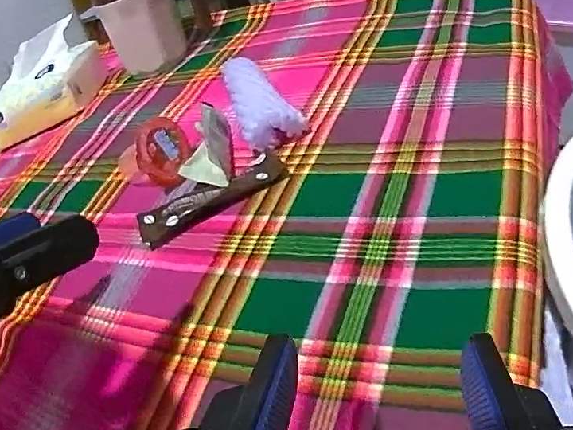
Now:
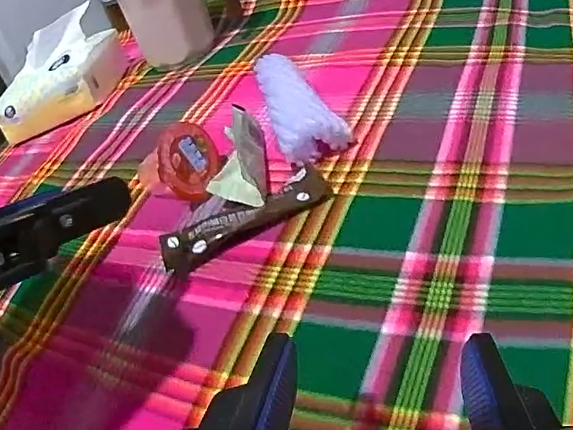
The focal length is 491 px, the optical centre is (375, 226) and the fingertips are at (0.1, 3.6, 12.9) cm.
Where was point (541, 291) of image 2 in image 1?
[467, 242]
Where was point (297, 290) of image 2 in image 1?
[255, 252]
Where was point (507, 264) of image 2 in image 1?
[437, 222]
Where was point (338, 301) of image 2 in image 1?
[290, 259]
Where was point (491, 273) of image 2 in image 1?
[423, 230]
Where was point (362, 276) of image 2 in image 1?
[311, 238]
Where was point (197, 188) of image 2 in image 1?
[171, 173]
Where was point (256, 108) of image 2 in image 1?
[224, 106]
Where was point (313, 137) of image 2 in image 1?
[272, 126]
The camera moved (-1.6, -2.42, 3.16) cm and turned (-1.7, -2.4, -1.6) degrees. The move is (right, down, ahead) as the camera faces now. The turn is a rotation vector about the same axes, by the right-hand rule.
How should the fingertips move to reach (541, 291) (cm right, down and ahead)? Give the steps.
Match in image 1: (467, 242)
Lens distortion: small
Without the rotation = (467, 242) rotated by (1.7, 2.4, 1.6) degrees = (488, 230)
Shift in y = 230 - 291 = -61 px
Pixels from centre = 230 - 226 = 4 px
Depth = (focal length × move down - pixels from centre × move ahead) / shift = (491 × (-2.42) - 4 × 3.16) / (-61) = (-1188.22 - 12.64) / (-61) = -1200.86 / (-61) = 19.7 cm
Right of the camera ≈ 7.0 cm
Down from the camera ≈ 2.7 cm
Offset = (right, down, depth) - fingertips = (7.0, 2.7, 19.7) - (0.1, 3.6, 12.9) = (6.9, -0.9, 6.8) cm
Would the fingertips close on that exact spot? no
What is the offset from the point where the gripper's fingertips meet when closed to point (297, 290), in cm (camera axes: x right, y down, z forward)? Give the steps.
Match in image 1: (255, 252)
Lens distortion: small
Without the rotation = (255, 252) rotated by (1.7, 2.4, 1.6) degrees = (276, 234)
Shift in y = 234 - 290 = -56 px
Pixels from centre = 234 - 226 = 8 px
Depth = (focal length × move down - pixels from centre × move ahead) / shift = (491 × (-2.42) - 8 × 3.16) / (-56) = (-1188.22 - 25.28) / (-56) = -1213.5 / (-56) = 21.7 cm
Right of the camera = (x - centre x) × depth / focal length = (297 - 375) × 21.7 / 491 = -3.4 cm
Down from the camera = (y - centre y) × depth / focal length = (290 - 226) × 21.7 / 491 = 2.8 cm
Offset = (right, down, depth) - fingertips = (-3.4, 2.8, 21.7) - (0.1, 3.6, 12.9) = (-3.5, -0.8, 8.8) cm
Would the fingertips close on that exact spot? no
